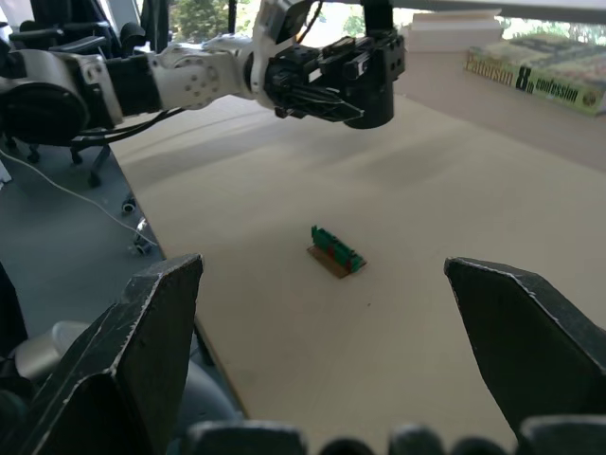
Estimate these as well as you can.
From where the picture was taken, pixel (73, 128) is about 0.317 m away.
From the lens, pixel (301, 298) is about 0.260 m away.
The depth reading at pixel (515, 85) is 0.543 m.
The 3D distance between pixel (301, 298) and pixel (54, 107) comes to 0.254 m.
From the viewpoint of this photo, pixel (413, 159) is 0.403 m away.
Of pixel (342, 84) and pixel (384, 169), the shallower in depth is pixel (342, 84).
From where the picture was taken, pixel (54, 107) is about 0.301 m away.
